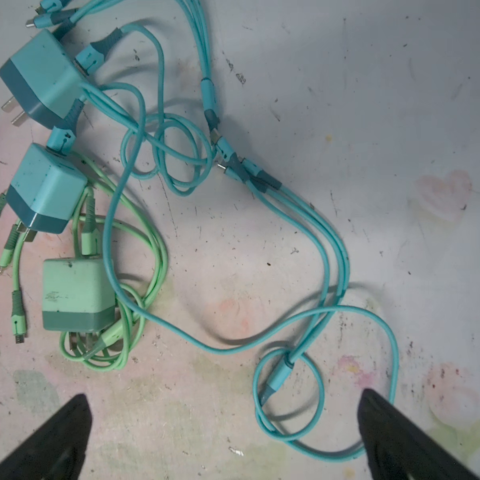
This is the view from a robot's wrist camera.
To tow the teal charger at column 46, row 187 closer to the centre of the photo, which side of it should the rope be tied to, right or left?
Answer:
right
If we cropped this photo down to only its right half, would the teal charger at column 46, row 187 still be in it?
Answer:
no
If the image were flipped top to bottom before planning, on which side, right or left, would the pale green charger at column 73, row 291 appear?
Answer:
left
